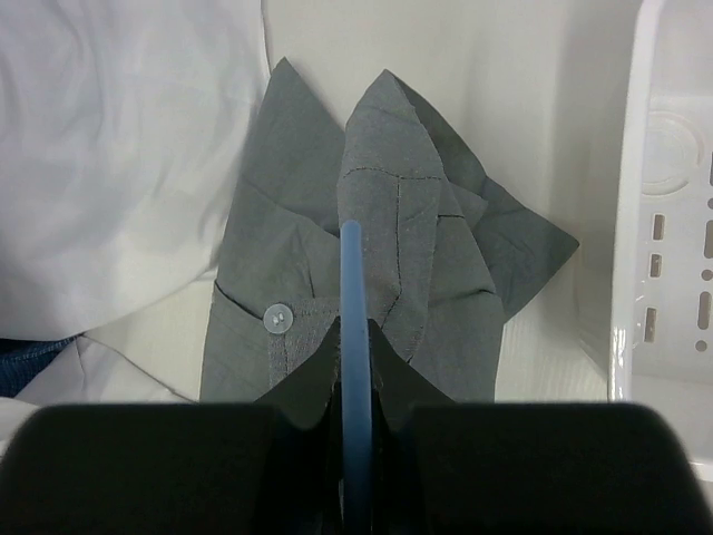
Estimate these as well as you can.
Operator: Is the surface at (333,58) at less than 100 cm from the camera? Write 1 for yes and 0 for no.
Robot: 1
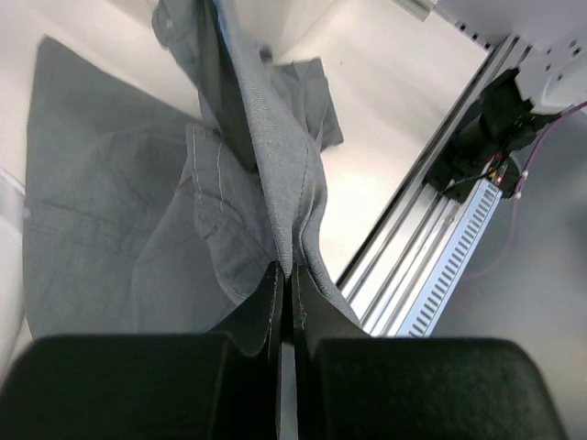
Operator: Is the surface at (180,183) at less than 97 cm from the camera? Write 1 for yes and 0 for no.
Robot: 1
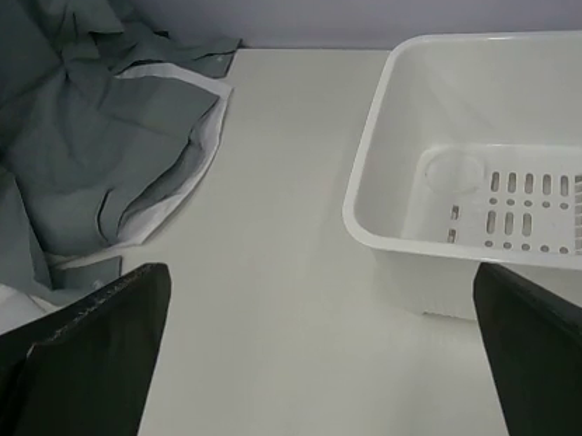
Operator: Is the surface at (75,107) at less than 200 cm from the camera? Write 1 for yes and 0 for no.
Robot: 1
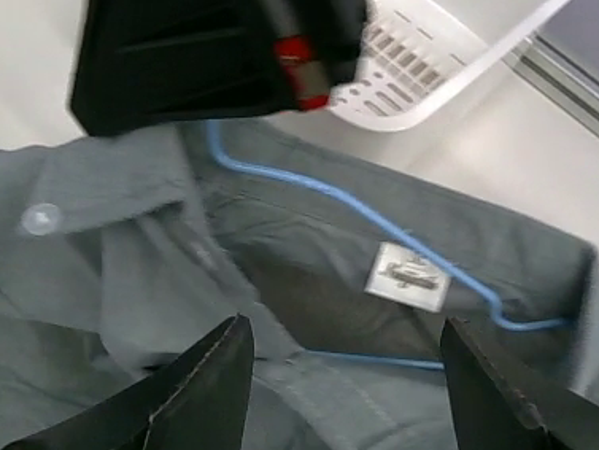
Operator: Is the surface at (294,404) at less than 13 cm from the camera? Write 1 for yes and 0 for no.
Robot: 0
